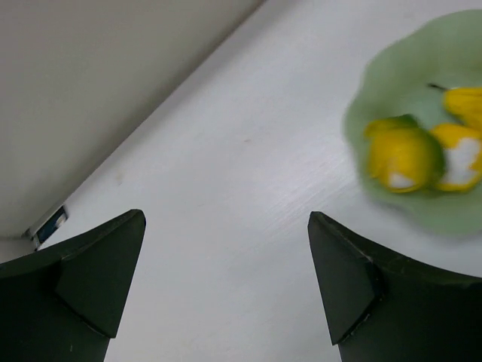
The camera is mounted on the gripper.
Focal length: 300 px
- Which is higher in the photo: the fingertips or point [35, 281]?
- the fingertips
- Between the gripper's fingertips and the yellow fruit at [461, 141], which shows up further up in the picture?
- the yellow fruit at [461, 141]
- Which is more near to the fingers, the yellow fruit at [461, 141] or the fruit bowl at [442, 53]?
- the yellow fruit
